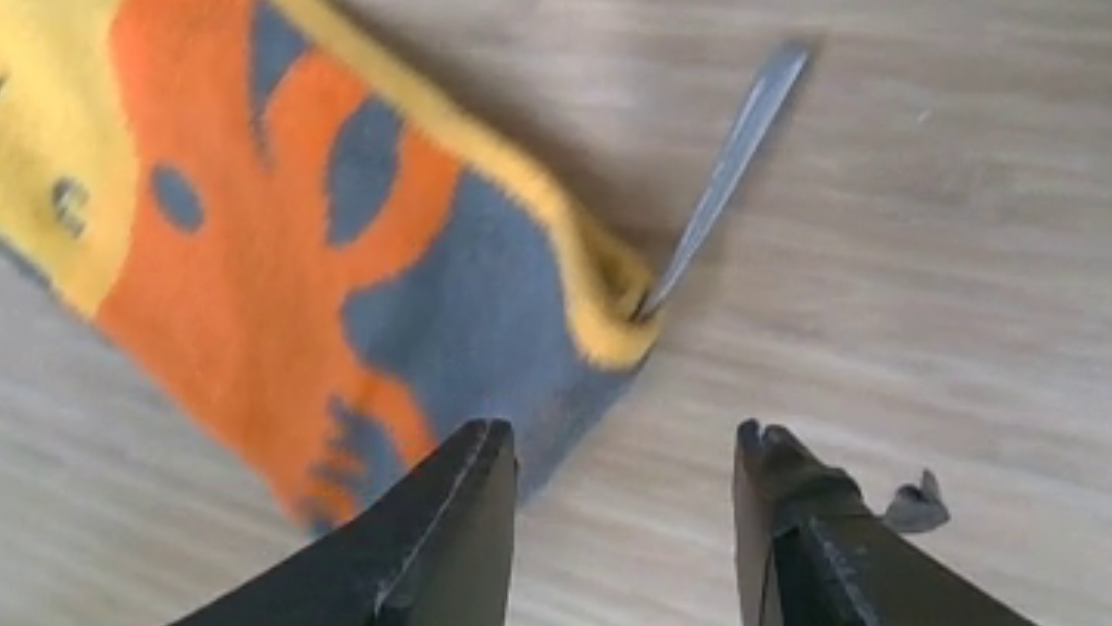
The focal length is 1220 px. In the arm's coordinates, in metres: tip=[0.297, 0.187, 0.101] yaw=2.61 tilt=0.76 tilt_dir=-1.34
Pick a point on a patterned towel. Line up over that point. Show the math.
Patterned towel: pixel (332, 258)
Where the gripper would land: (895, 256)
Offset right in the image ~ -0.135 m
Offset up in the image ~ -0.024 m
Image right, in the arm's axes = (cos(yaw), sin(yaw)) = (cos(2.61), sin(2.61)) = (-0.862, 0.507)
Image up, in the arm's axes = (-sin(yaw), cos(yaw)) = (-0.507, -0.862)
Move = offset right * image right + offset up * image up = -0.135 * (-0.862, 0.507) + (-0.024) * (-0.507, -0.862) = (0.129, -0.048) m
New position = tip + move = (0.297, 0.187) + (0.129, -0.048) = (0.426, 0.139) m
Length of the move = sqrt(0.129**2 + (-0.048)**2) = 0.138 m
Lined up before the move (within 0.02 m)? 0.138 >= 0.02, so no
